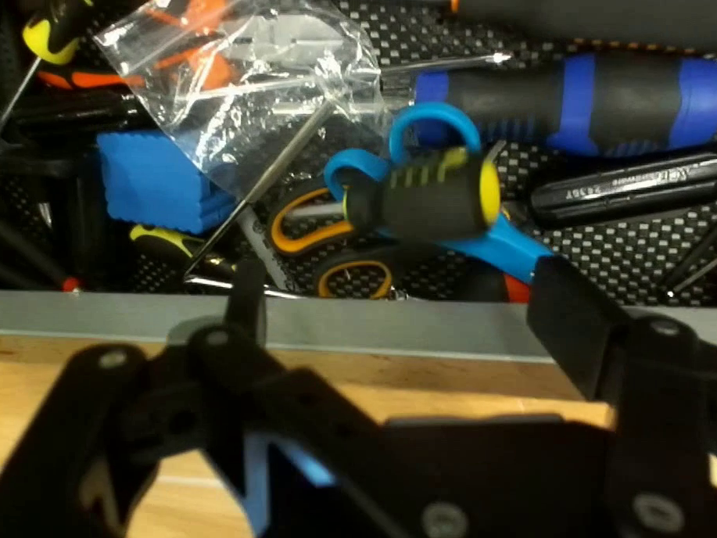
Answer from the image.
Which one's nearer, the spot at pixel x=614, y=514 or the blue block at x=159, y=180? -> The spot at pixel x=614, y=514, it seems.
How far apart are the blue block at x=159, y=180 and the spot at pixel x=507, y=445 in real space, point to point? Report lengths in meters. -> Looks like 0.256 meters.
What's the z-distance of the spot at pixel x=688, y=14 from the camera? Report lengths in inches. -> The spot at pixel x=688, y=14 sits about 9.1 inches away.
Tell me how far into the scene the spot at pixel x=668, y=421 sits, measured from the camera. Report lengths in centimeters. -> Close to 8.8 centimeters.
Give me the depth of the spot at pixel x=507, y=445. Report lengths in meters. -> About 0.091 meters.
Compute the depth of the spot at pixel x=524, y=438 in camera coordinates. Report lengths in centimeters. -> I'd say 9.2 centimeters.
